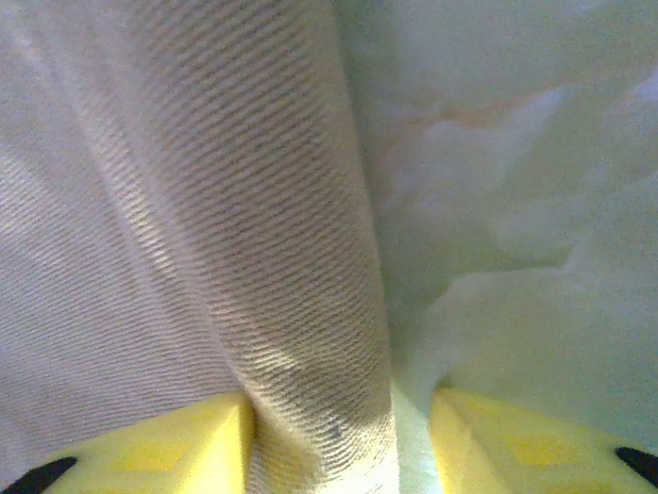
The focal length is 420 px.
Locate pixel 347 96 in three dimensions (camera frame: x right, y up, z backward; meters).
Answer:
(0.003, 0.027, -0.074)

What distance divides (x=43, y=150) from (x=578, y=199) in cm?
12.3

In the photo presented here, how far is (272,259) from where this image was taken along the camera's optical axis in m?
0.08

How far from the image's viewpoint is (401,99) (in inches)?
2.75

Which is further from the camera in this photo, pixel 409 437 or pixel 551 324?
pixel 409 437

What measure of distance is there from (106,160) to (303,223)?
0.166 feet

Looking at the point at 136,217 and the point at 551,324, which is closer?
the point at 551,324

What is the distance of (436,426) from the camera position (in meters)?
0.09

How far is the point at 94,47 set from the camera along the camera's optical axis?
82 millimetres

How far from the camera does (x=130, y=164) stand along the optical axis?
0.295ft

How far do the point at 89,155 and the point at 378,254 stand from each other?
75mm

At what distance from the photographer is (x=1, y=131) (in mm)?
110

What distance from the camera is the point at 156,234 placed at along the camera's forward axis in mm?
96

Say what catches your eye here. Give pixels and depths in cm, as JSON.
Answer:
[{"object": "trousers", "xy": [207, 204], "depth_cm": 8.0}]

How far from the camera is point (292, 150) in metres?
0.08

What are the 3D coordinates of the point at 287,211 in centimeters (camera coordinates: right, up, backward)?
(-0.8, 0.7, -8.0)

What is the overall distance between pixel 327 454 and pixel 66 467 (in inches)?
2.01
